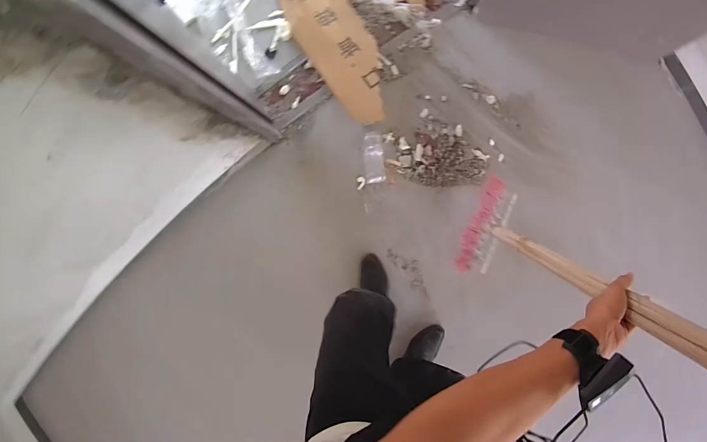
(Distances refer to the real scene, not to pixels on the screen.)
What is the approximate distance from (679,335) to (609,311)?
97 mm

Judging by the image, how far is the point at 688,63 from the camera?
997 millimetres

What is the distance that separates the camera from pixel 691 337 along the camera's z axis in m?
0.285

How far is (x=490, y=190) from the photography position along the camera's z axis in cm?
113.9

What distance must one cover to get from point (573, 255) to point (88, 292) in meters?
1.838

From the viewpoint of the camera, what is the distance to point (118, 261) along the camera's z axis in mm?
1125

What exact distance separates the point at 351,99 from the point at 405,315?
0.747m

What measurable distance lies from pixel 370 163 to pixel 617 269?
1.138 meters

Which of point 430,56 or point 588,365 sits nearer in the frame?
point 588,365

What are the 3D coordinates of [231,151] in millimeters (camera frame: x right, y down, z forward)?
(-368, -201, 1112)

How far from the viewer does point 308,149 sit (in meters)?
1.281

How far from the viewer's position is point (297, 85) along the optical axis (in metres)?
1.282

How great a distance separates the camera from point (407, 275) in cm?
126.7

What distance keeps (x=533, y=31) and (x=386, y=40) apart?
1.707 ft

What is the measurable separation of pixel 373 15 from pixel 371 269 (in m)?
0.861

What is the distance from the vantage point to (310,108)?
1271 mm

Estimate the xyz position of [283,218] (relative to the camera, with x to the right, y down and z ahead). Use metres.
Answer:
(-0.235, -0.007, 1.292)

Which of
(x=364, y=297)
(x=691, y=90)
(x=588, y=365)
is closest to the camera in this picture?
(x=588, y=365)

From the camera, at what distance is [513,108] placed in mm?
1226

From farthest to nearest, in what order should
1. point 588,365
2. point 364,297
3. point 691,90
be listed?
point 691,90
point 364,297
point 588,365

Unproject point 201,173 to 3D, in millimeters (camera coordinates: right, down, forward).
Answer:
(-455, -134, 1091)

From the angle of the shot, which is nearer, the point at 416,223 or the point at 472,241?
the point at 472,241

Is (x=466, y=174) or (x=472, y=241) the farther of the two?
(x=466, y=174)
